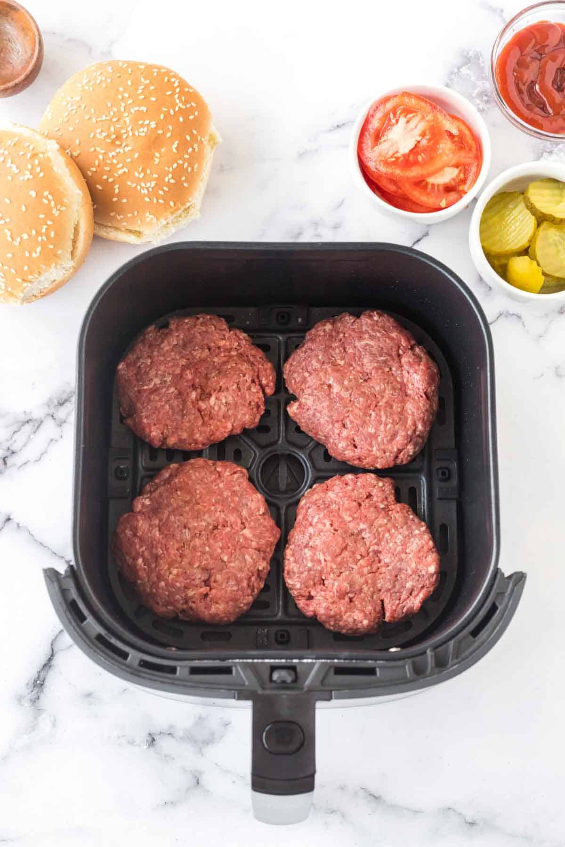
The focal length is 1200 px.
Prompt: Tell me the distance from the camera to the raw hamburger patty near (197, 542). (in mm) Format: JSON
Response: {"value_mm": 711}

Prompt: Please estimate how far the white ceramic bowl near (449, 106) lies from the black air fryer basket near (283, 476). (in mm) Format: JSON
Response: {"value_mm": 253}

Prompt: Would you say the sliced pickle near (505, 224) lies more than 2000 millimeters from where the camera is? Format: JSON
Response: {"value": false}

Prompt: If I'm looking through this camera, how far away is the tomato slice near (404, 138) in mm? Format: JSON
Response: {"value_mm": 724}

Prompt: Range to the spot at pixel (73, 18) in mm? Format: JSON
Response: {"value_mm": 783}

